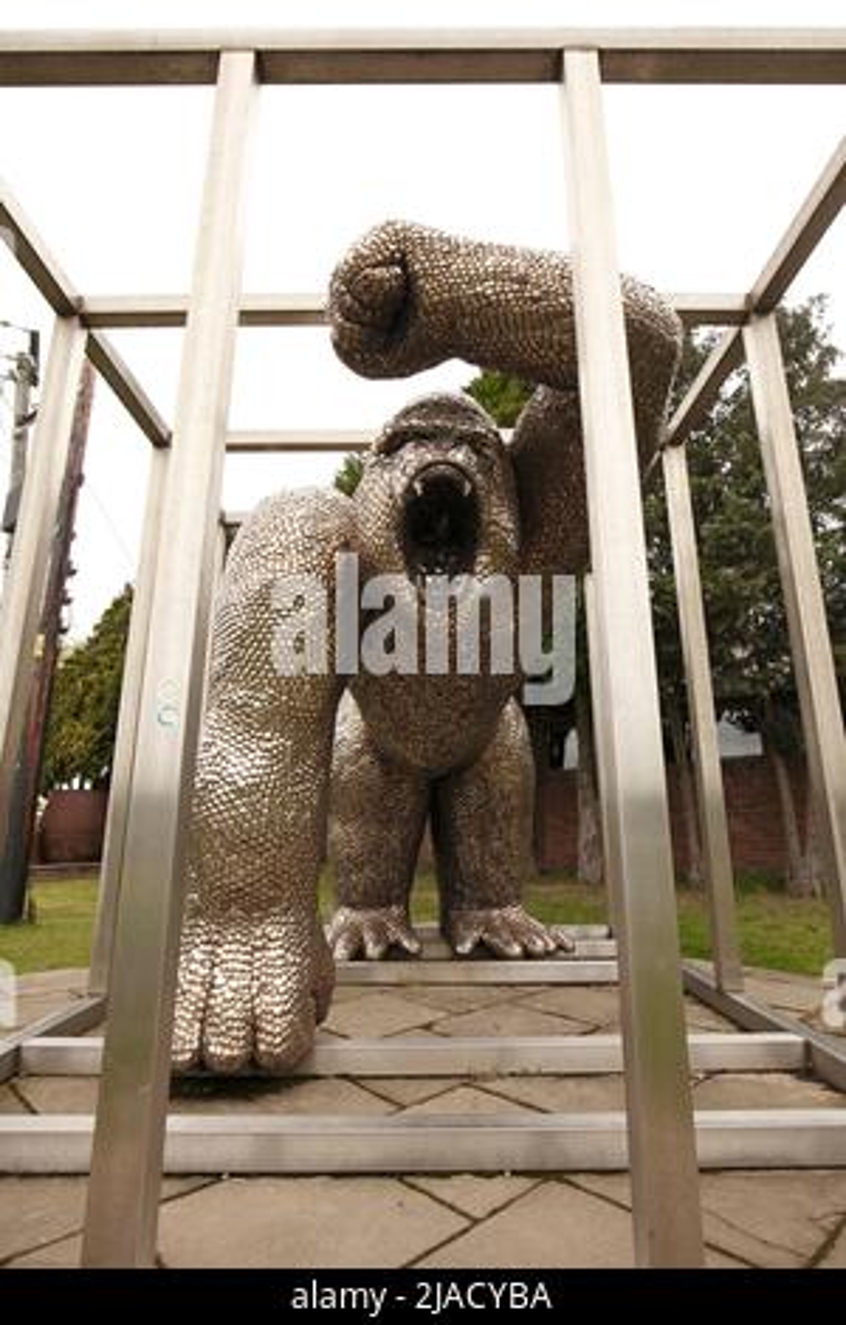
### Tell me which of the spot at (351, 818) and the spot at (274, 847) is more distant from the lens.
spot at (351, 818)

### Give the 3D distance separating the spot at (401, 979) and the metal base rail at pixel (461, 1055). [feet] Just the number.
5.3

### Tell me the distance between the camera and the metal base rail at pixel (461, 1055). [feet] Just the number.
14.6

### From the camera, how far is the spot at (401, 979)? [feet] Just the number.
19.8

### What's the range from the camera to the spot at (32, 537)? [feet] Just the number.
15.0

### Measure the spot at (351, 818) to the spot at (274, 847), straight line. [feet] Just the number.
6.6

